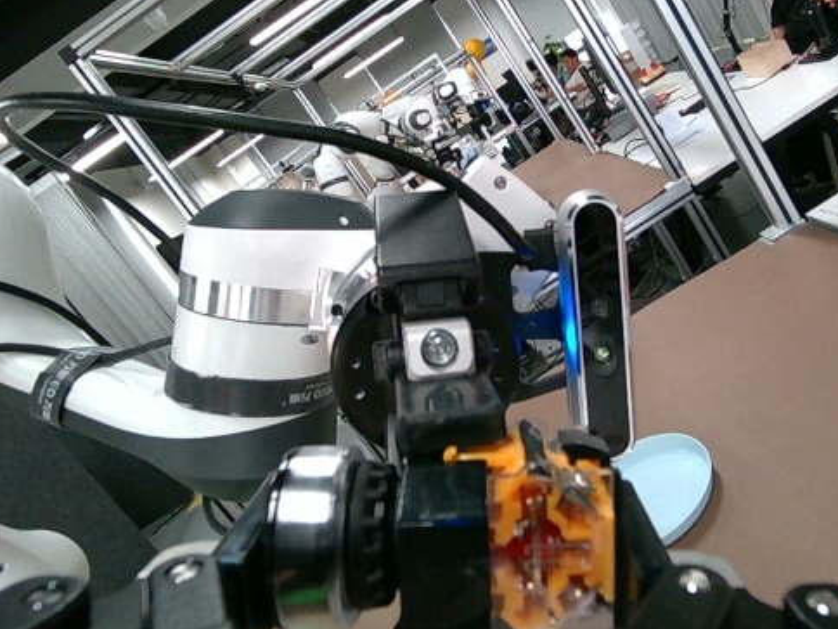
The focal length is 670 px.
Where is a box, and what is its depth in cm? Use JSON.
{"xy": [766, 58], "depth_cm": 240.5}
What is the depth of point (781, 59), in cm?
237.0
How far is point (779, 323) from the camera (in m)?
0.961
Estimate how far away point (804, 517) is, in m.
0.642
